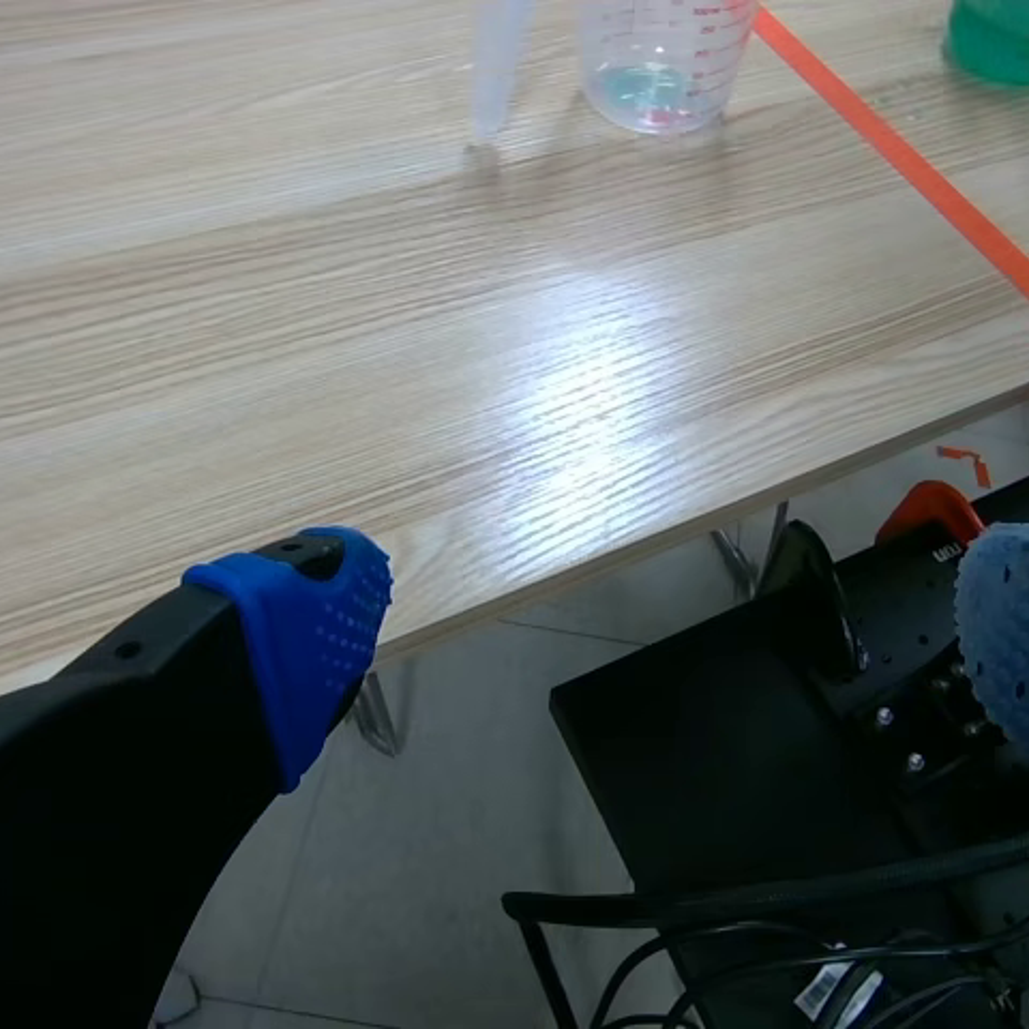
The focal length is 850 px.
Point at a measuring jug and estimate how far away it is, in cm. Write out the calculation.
Location: (659, 58)
Opposite edges: (584, 67), (736, 67)
Apparent span = 736 − 584 = 152 px
Actual span ≈ 7.1 cm
Depth = focal length × actual span / apparent span = 850 × 7.1 / 152 = 39.7 cm
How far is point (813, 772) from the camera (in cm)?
48.4
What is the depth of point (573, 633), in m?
1.044
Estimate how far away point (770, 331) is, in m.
0.346
